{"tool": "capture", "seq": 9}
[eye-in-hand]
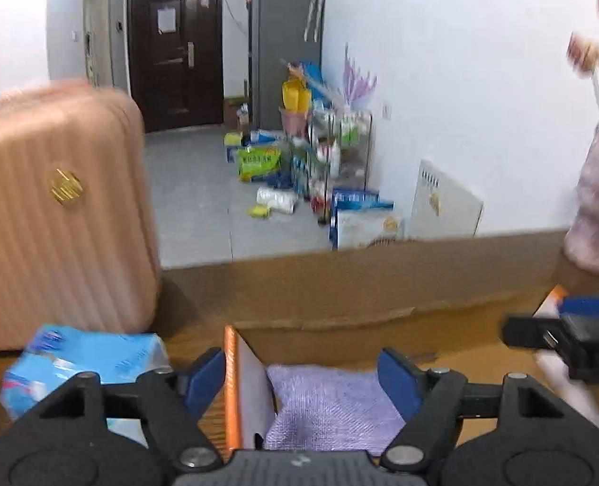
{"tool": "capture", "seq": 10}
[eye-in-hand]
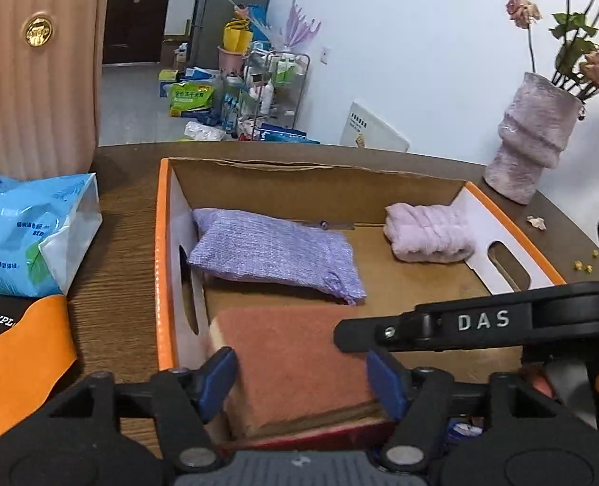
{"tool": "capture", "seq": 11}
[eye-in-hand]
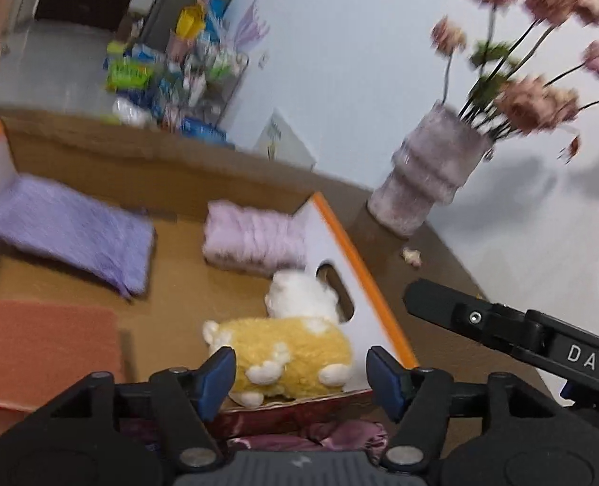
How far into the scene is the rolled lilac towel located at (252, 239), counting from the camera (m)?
0.319
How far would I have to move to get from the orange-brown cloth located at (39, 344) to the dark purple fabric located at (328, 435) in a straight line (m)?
0.183
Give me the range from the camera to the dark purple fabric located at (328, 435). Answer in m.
0.203
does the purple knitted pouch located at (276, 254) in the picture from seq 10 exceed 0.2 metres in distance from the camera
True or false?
true
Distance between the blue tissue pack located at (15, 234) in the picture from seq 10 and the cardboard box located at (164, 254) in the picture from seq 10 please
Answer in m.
0.128
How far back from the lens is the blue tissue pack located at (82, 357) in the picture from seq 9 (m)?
0.229
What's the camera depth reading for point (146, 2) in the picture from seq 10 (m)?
3.169
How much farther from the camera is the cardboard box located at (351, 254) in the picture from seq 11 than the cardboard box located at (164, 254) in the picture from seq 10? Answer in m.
0.146
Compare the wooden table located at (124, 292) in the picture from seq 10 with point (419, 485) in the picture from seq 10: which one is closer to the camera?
point (419, 485) in the picture from seq 10
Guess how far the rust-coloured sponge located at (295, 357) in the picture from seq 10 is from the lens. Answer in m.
0.147
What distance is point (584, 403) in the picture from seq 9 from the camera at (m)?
0.219
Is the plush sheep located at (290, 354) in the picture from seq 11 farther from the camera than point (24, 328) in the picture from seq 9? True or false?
false
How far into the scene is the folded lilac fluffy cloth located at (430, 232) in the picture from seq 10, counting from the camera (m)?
0.330
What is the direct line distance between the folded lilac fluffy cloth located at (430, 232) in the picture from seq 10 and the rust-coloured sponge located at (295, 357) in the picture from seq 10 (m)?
0.232
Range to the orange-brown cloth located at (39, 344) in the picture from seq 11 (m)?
0.146
